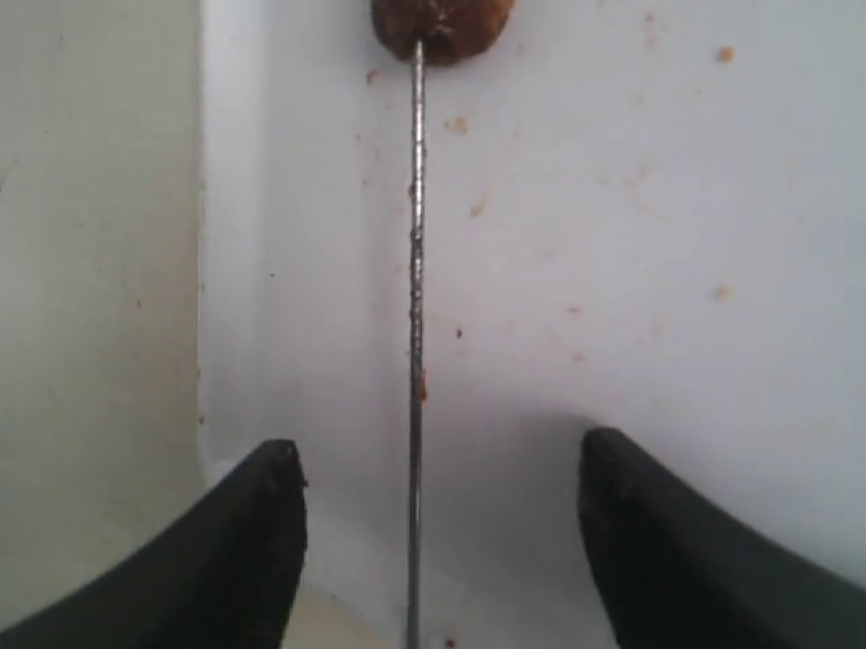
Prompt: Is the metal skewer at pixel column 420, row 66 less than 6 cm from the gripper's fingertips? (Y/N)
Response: N

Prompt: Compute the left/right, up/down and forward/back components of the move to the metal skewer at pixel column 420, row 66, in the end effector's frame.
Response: left 0.3 cm / up 7.0 cm / forward 4.6 cm

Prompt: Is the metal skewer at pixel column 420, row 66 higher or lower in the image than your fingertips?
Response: higher

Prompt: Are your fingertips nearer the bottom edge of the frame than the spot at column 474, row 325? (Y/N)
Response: Y

